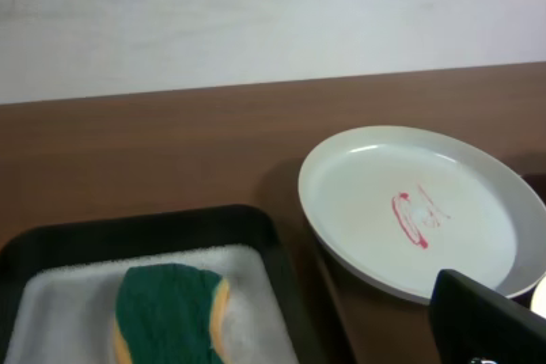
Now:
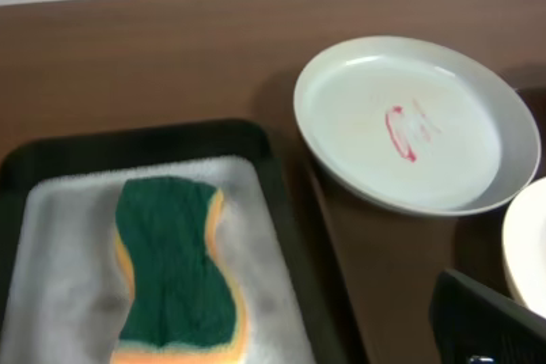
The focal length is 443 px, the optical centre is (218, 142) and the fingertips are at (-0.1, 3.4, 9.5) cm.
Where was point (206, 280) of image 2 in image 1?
out of view
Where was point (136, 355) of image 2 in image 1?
out of view
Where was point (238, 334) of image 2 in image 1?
out of view
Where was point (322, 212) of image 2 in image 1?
[335, 304]
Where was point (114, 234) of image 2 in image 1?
[113, 327]
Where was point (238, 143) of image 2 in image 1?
[243, 231]
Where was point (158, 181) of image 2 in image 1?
[161, 268]
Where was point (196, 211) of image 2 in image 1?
[200, 300]
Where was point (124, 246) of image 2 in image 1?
[123, 340]
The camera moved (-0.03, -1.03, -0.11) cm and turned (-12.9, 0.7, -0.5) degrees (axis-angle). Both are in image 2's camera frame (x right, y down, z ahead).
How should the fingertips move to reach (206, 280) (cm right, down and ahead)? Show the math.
Same point in image 1: out of view, so can't triangulate
Depth by eye ≈ 24.8 cm
Right of the camera = (x - centre x) × depth / focal length = (206 - 218) × 24.8 / 443 = -0.7 cm
Down from the camera = (y - centre y) × depth / focal length = (280 - 142) × 24.8 / 443 = 7.7 cm
Offset = (right, down, depth) - fingertips = (-0.7, 7.7, 24.8) - (-0.1, 3.4, 9.5) = (-0.6, 4.3, 15.3) cm
Would the fingertips close on that exact spot? no
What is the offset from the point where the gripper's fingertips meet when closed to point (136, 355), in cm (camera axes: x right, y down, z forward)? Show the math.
Same point in image 1: out of view, so can't triangulate
Depth by eye ≈ 23.0 cm
Right of the camera = (x - centre x) × depth / focal length = (136 - 218) × 23.0 / 443 = -4.3 cm
Down from the camera = (y - centre y) × depth / focal length = (355 - 142) × 23.0 / 443 = 11.1 cm
Offset = (right, down, depth) - fingertips = (-4.3, 11.1, 23.0) - (-0.1, 3.4, 9.5) = (-4.2, 7.7, 13.5) cm
Would the fingertips close on that exact spot? no
